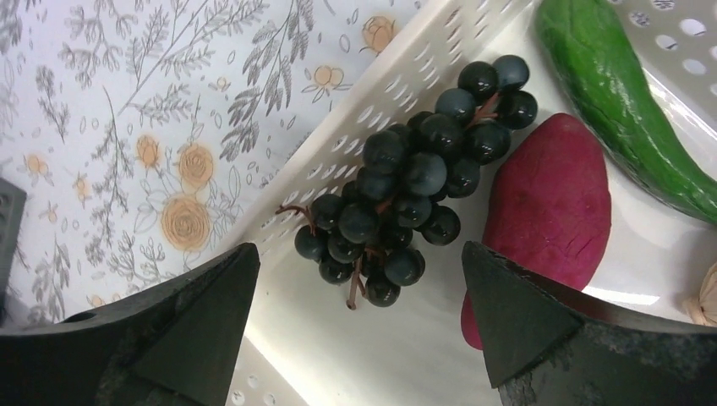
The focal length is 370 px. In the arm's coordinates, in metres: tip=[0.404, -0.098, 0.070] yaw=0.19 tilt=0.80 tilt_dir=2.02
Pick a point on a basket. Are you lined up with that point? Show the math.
Basket: pixel (372, 355)
Spot straight below the gripper: (369, 244)
Offset right in the image ≈ -0.010 m
Offset up in the image ≈ -0.079 m
Image right, in the arm's axes = (cos(yaw), sin(yaw)) = (cos(0.19), sin(0.19)) = (0.982, 0.189)
Image up, in the arm's axes = (-sin(yaw), cos(yaw)) = (-0.189, 0.982)
Move = offset right × image right + offset up × image up = -0.010 × (0.982, 0.189) + (-0.079) × (-0.189, 0.982) = (0.005, -0.079) m
New position = tip + move = (0.404, -0.098) + (0.005, -0.079) = (0.409, -0.177) m
Distance to move = √(0.005² + (-0.079)²) = 0.079 m
Lined up (within 0.02 m)? 0.079 ≥ 0.02, so no
